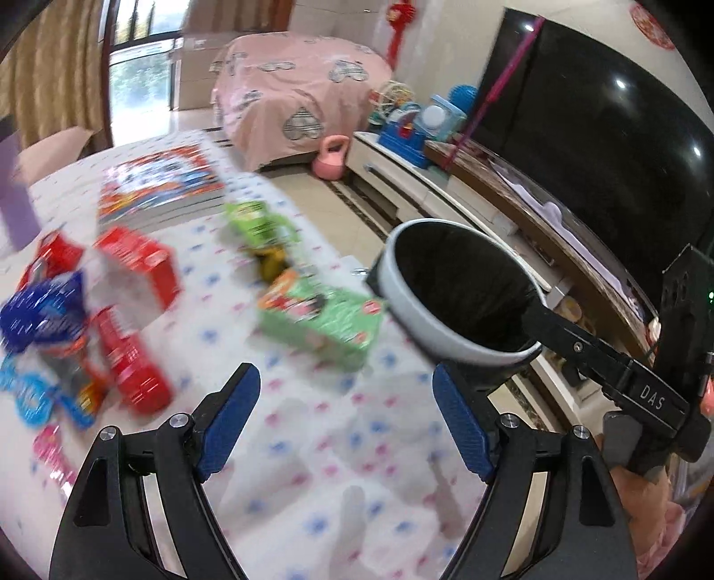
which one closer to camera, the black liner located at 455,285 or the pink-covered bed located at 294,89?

black liner

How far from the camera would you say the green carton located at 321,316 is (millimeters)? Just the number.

189

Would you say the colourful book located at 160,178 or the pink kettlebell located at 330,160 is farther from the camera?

pink kettlebell

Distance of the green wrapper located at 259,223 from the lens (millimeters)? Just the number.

257

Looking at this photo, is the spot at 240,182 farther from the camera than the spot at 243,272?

Yes

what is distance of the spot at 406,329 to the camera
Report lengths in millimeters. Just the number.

230

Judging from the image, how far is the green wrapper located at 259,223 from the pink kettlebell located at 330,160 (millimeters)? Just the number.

1270

